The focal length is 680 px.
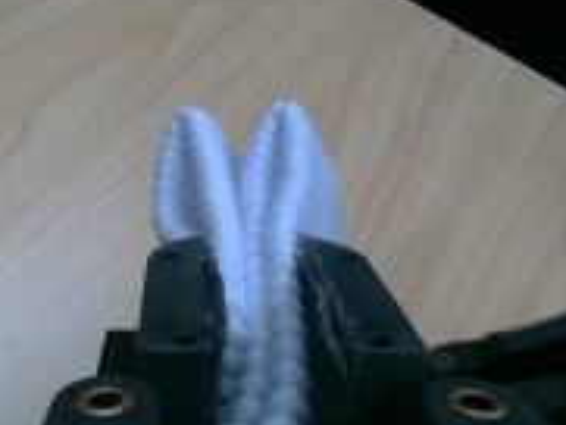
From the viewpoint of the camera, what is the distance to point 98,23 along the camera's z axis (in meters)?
0.345

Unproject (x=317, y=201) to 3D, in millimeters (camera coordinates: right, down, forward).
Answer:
(6, -2, 132)

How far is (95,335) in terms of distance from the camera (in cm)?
22.8

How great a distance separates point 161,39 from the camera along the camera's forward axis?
1.161 ft

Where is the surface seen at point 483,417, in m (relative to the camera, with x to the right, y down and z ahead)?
(0.020, 0.021, 0.070)

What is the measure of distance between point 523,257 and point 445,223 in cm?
4.0

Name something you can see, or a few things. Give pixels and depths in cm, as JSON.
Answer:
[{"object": "ribbed cuff", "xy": [257, 242], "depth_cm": 11.8}]

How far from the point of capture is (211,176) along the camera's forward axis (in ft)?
0.416

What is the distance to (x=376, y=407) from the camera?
7.8cm

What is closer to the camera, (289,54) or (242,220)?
(242,220)

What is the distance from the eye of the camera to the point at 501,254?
0.333m

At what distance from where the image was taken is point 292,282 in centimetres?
10.8

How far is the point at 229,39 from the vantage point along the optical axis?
37.5cm

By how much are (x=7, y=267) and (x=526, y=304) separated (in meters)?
0.223

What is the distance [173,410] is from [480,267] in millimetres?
265

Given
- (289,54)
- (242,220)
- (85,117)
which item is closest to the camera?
(242,220)

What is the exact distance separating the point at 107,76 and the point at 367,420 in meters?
0.275

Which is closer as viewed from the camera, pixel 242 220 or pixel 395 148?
pixel 242 220
